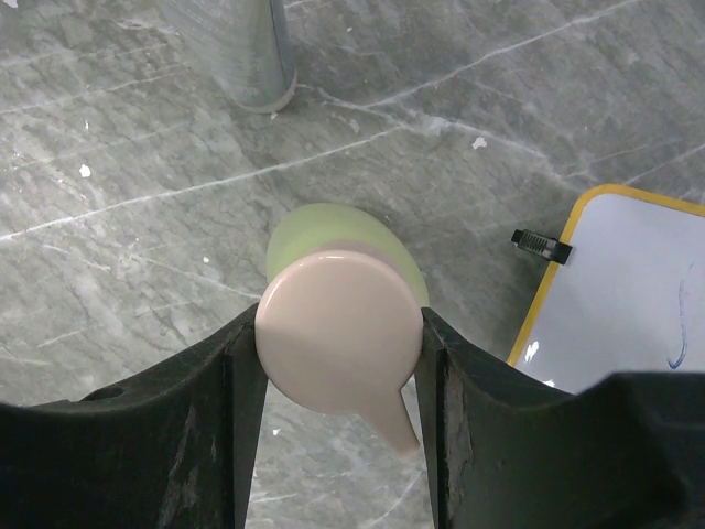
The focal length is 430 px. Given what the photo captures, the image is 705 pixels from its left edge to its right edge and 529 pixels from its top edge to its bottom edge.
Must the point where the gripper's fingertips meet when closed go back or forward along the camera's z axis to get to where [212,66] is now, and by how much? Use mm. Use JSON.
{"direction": "forward", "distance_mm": 62}

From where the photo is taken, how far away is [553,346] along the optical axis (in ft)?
0.918

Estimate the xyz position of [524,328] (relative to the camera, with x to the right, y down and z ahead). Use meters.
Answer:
(0.110, 0.045, 0.289)

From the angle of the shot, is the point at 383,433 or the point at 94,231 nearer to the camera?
the point at 383,433

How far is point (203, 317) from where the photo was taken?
0.303 meters

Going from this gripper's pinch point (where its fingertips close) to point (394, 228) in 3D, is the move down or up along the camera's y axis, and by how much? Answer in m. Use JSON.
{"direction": "up", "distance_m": 0.040}

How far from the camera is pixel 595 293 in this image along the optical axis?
269mm

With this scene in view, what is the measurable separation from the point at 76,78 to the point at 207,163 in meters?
0.099

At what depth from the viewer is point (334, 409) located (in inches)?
4.95

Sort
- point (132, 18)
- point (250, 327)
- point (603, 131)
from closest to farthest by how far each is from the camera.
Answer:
point (250, 327), point (132, 18), point (603, 131)

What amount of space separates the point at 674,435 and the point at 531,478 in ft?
0.087

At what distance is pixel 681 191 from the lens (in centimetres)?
31.0

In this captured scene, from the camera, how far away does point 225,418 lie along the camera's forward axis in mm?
93

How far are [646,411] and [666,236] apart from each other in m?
0.267

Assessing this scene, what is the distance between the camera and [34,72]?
0.913ft

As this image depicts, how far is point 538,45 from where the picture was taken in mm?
293

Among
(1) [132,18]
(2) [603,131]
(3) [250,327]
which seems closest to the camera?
(3) [250,327]

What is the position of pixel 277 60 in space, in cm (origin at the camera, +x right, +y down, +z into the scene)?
(-3.9, -9.3, 20.0)

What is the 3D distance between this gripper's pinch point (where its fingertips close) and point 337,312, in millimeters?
28

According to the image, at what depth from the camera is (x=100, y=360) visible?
11.91 inches

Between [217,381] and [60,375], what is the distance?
286 millimetres

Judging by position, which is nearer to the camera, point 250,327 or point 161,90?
point 250,327

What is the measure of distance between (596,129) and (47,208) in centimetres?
38.1

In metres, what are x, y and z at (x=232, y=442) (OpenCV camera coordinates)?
(-0.029, 0.041, 0.097)

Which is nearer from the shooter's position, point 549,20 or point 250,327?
point 250,327

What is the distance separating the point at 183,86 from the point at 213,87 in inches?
0.76

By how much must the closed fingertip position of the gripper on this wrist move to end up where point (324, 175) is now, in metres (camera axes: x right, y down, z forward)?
(-0.022, -0.075, 0.146)
